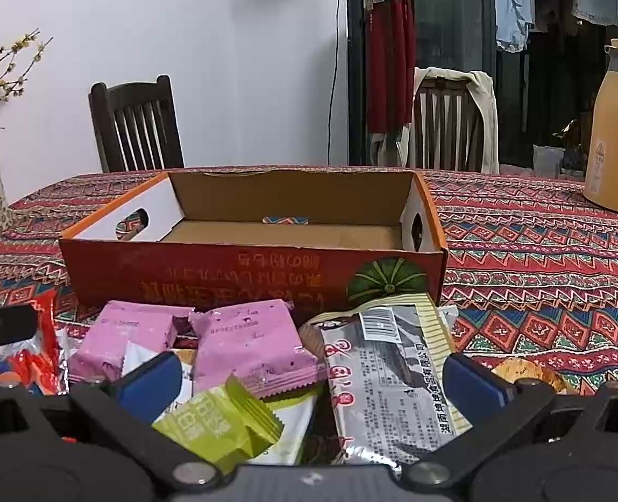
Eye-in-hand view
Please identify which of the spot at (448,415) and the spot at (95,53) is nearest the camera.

spot at (448,415)

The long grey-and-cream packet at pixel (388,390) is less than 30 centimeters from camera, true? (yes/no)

Yes.

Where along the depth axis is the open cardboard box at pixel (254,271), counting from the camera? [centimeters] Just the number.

28.9

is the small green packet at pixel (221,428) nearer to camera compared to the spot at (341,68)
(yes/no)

Yes.

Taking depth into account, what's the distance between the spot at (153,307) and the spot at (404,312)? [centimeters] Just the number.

17.9

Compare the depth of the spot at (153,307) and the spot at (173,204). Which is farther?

spot at (173,204)

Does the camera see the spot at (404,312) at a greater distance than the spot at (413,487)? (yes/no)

Yes.

